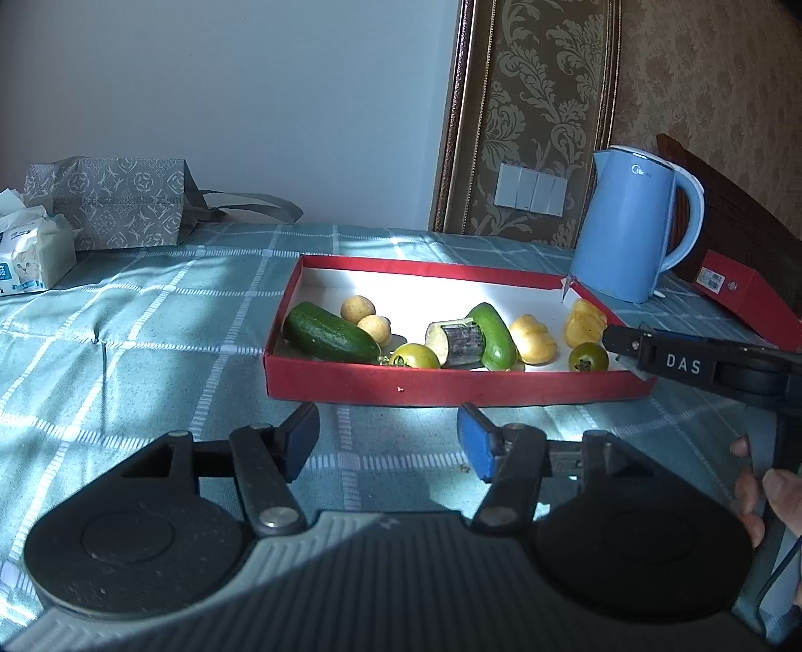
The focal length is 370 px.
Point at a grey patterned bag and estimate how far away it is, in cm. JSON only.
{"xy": [118, 202], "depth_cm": 39.2}
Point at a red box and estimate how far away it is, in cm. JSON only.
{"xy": [324, 281], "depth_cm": 37.5}
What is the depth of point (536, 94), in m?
0.622
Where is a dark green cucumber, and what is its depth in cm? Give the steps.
Pixel: (316, 331)
Endpoints: (286, 317), (375, 361)
Span in pixels = √((375 - 286)² + (361 - 317)²) = 99 px
Actual span ≈ 7.3 cm
Depth = focal length · actual span / span in pixels = 370 · 7.3 / 99 = 27.3 cm
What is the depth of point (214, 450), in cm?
8.9
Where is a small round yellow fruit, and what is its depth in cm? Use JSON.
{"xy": [355, 309], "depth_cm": 30.0}
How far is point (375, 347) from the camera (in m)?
0.257
